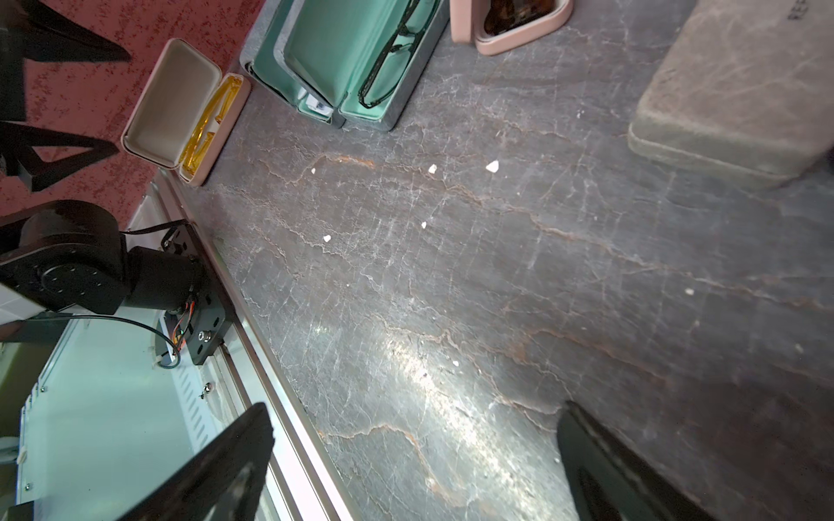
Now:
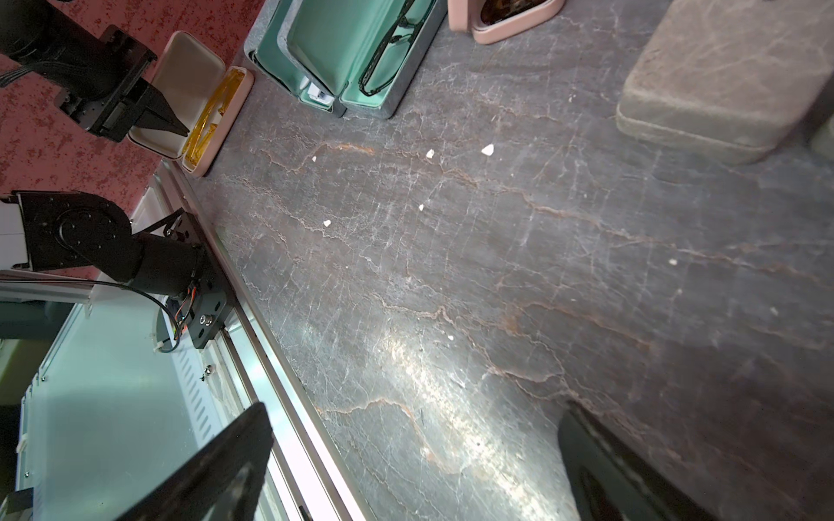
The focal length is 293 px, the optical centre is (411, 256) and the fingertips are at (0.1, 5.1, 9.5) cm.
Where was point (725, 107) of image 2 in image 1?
[748, 134]
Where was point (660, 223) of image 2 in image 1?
[675, 249]
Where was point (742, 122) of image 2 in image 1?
[766, 150]
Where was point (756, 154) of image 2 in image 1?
[779, 181]
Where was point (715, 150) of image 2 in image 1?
[735, 175]
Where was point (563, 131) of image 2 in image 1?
[571, 149]
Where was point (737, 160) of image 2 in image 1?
[758, 186]
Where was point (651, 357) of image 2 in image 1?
[667, 393]
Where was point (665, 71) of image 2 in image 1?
[682, 93]
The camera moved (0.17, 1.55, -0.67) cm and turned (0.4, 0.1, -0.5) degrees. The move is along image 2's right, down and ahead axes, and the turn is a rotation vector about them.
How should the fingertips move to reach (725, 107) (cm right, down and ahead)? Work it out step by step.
In image 1: (748, 134)
Lens distortion: small, but non-square pixels can throw off triangulation
Depth by eye ~ 12.6 cm
Right of the camera ~ 13.6 cm
Down from the camera ~ -6.0 cm
From the fingertips = (right, down, depth) - fingertips = (13.6, -6.0, 12.6) - (0.1, 5.1, 9.5) = (13.5, -11.1, 3.1) cm
If I closed now, would that point be between the fingertips? no
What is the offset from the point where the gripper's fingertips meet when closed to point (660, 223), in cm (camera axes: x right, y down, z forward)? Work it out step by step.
In image 1: (675, 249)
Lens distortion: small
Corrected for the turn = (675, 249) rotated by (-0.4, -0.1, 0.5) degrees = (674, 253)
Shift in y = 253 - 223 = 30 px
Pixels from centre = 253 - 256 = -3 px
Depth = (focal length * move down - pixels from centre * move ahead) / shift = (293 * 1.55 - (-3) * (-0.67)) / 30 = (454.15 - 2.01) / 30 = 452.14 / 30 = 15.1 cm
Right of the camera = (x - centre x) * depth / focal length = (660 - 411) * 15.1 / 293 = 12.8 cm
Down from the camera = (y - centre y) * depth / focal length = (223 - 256) * 15.1 / 293 = -1.7 cm
From the fingertips = (right, down, depth) - fingertips = (12.8, -1.7, 15.1) - (0.1, 5.1, 9.5) = (12.7, -6.8, 5.6) cm
If I closed now, would that point be between the fingertips? no
